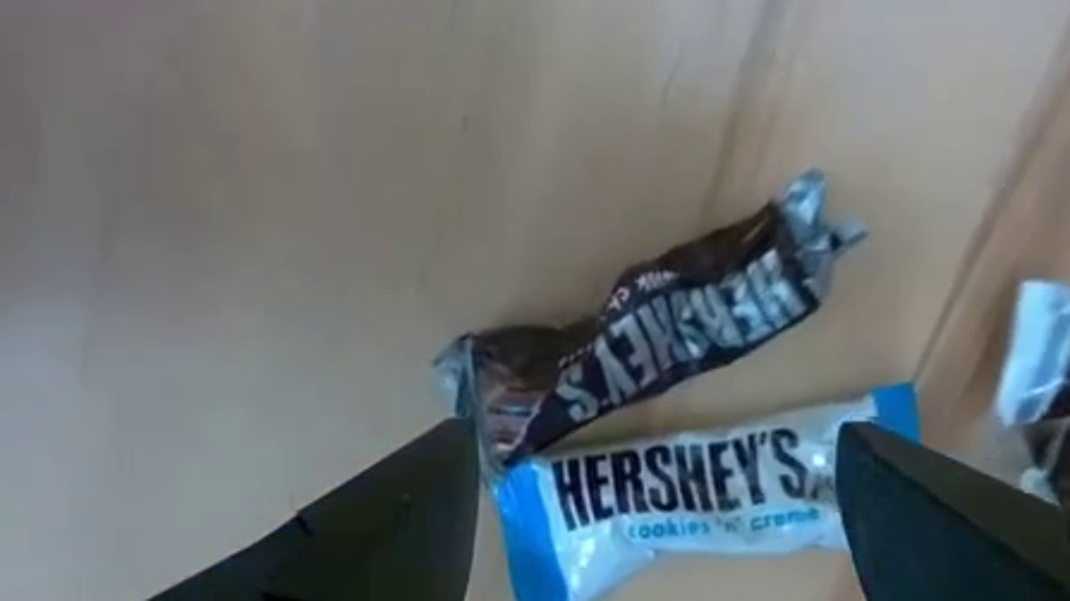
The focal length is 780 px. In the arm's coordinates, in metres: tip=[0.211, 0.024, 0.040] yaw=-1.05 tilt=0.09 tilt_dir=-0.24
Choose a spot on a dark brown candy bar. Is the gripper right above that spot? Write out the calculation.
Dark brown candy bar: at (731, 288)
Going straight down, the gripper lands at: (638, 377)
Gap right in the image ≈ 0.017 m
Gap up in the image ≈ 0.015 m
Image right, in the arm's axes = (cos(yaw), sin(yaw)) = (cos(-1.05), sin(-1.05)) = (0.498, -0.867)
Image up, in the arm's axes = (-sin(yaw), cos(yaw)) = (0.867, 0.498)
Move = gap right * image right + gap up * image up = 0.017 * (0.498, -0.867) + 0.015 * (0.867, 0.498) = (0.021, -0.007) m
Target = tip + move = (0.211, 0.024) + (0.021, -0.007) = (0.232, 0.017) m
Length of the move = sqrt(0.021^2 + (-0.007)^2) = 0.022 m
Lined up (within 0.02 m)? 0.022 >= 0.02, so no
